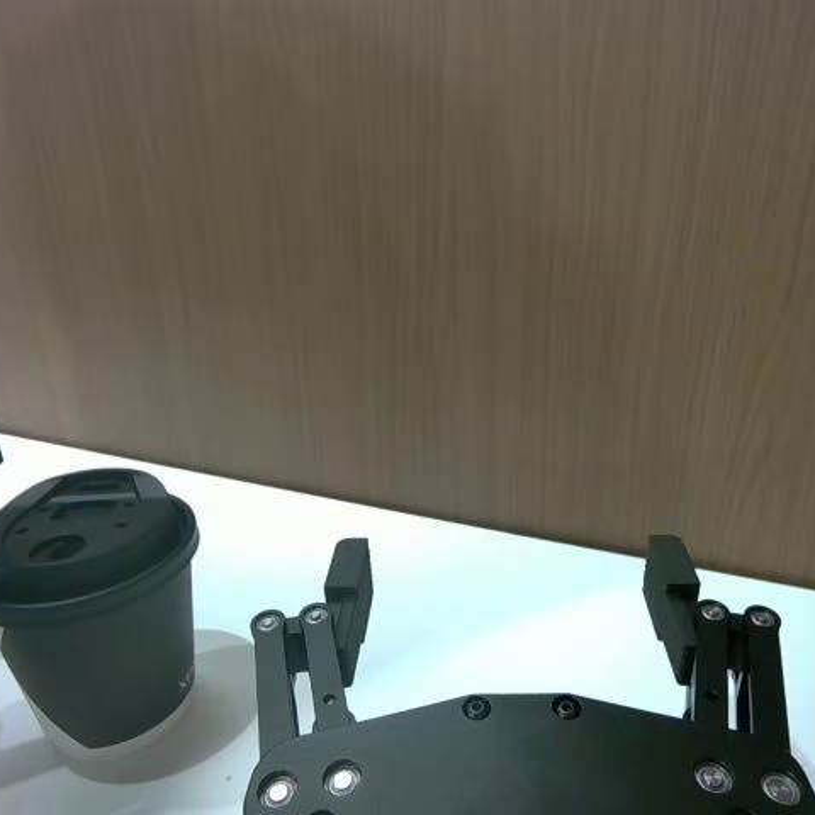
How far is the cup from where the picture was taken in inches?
approx. 9.7 inches
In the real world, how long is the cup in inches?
approx. 4.7 inches
